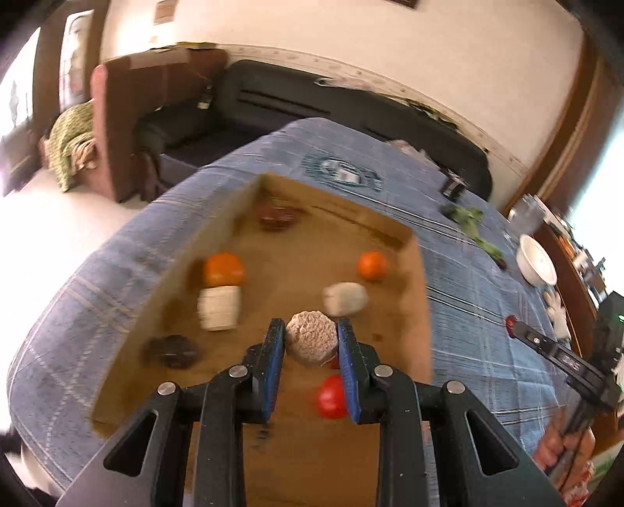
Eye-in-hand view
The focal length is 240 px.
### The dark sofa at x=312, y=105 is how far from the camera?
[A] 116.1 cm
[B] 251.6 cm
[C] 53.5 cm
[A]

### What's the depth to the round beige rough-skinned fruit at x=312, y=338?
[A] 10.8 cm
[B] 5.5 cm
[A]

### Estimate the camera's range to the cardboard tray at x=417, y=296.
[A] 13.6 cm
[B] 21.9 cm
[B]

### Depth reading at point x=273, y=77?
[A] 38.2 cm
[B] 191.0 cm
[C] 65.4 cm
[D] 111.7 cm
[D]

